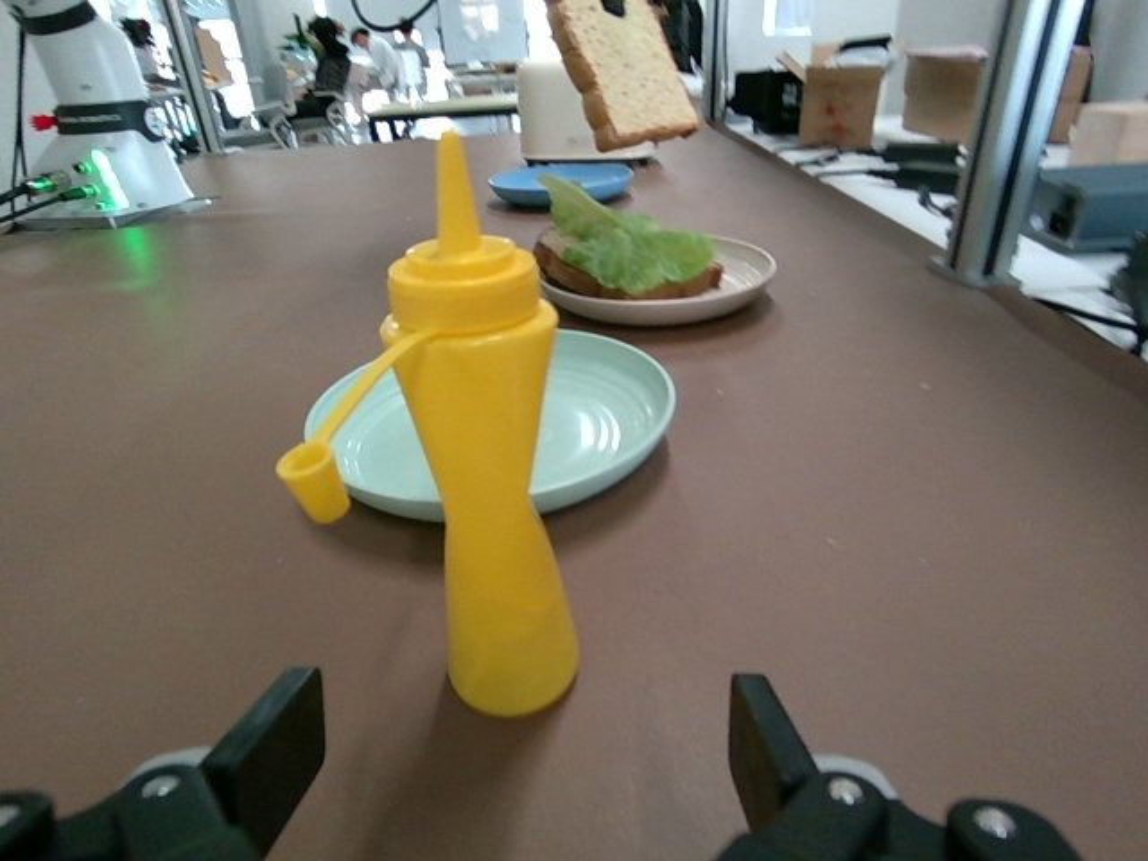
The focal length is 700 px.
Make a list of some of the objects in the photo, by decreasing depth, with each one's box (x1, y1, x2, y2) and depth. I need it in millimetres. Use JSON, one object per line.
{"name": "cardboard box", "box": [902, 47, 1092, 144], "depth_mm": 1262}
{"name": "cardboard box", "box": [778, 43, 884, 149], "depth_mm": 1209}
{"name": "white toaster", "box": [517, 61, 657, 161], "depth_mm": 1117}
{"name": "blue plate", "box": [490, 163, 633, 208], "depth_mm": 932}
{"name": "gray metal box", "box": [1024, 163, 1148, 253], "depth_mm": 636}
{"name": "white plate", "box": [542, 237, 777, 326], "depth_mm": 592}
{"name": "green lettuce", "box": [538, 174, 716, 294], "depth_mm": 542}
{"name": "light green plate", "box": [305, 330, 676, 522], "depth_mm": 404}
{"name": "yellow squeeze bottle", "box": [382, 133, 579, 716], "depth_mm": 181}

